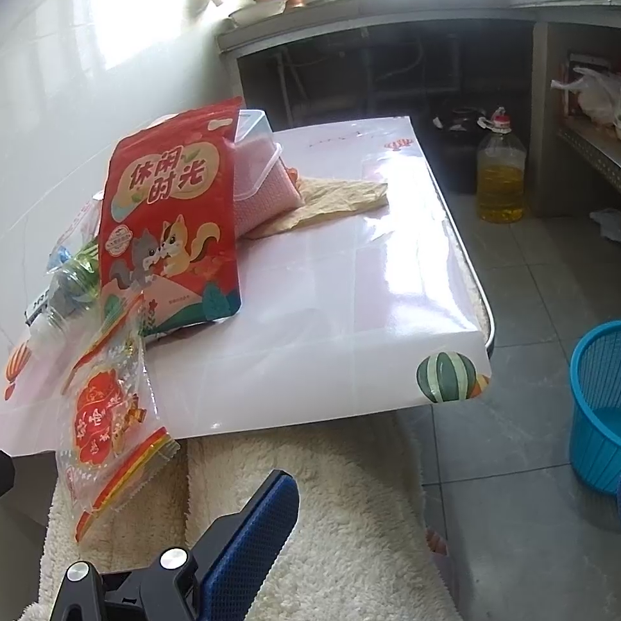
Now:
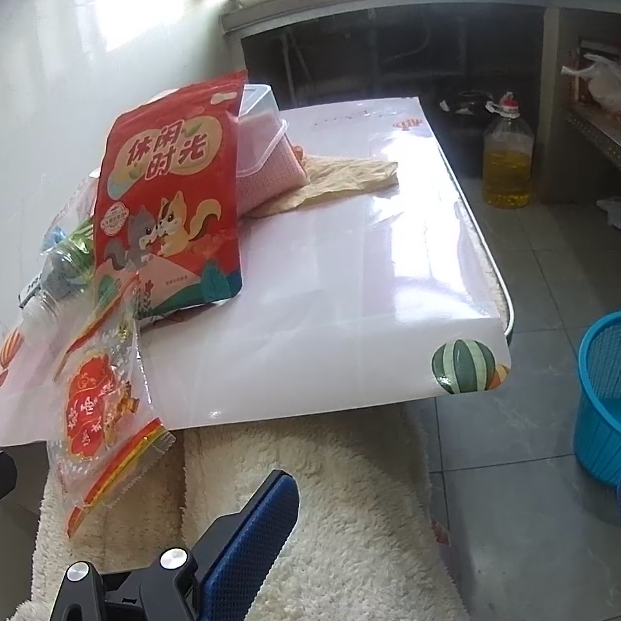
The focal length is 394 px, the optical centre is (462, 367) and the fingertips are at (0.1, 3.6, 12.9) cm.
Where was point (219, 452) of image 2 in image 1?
[221, 460]
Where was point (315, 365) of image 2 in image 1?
[310, 378]
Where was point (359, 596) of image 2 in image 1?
[351, 592]
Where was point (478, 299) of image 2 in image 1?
[464, 314]
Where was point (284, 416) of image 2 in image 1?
[281, 425]
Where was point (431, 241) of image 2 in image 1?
[423, 259]
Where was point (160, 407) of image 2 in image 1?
[165, 417]
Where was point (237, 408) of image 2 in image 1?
[236, 418]
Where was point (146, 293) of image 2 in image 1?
[150, 311]
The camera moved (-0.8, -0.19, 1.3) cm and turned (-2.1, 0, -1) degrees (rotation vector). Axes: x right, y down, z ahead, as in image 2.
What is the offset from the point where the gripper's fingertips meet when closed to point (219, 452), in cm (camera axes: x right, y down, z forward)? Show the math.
In image 1: (221, 460)
Lens distortion: significant, but it mostly cancels in the depth
Corrected for the turn = (221, 460) rotated by (2.1, 0, 1) degrees = (221, 441)
Parallax in y = 441 - 452 = -11 px
Pixels from centre = 441 - 367 = 74 px
Depth = (focal length * move down - pixels from centre * move ahead) / parallax = (394 * (-0.19) - 74 * 1.3) / (-11) = (-74.86 - 96.2) / (-11) = -171.06 / (-11) = 15.6 cm
Right of the camera ≈ -11.4 cm
Down from the camera ≈ 4.0 cm
Offset = (right, down, depth) - fingertips = (-11.4, 4.0, 15.6) - (0.1, 3.6, 12.9) = (-11.5, 0.4, 2.7) cm
Between the fingers? no
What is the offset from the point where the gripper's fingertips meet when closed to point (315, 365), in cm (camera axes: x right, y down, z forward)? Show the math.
In image 1: (310, 378)
Lens distortion: small
Corrected for the turn = (310, 378) rotated by (2.1, 0, 1) degrees = (310, 361)
Parallax in x = 310 - 315 = -5 px, too small to triangulate
Depth ≈ 18.5 cm
Right of the camera ≈ -7.3 cm
Down from the camera ≈ -0.1 cm
Offset = (right, down, depth) - fingertips = (-7.3, -0.1, 18.5) - (0.1, 3.6, 12.9) = (-7.4, -3.7, 5.6) cm
Between the fingers? no
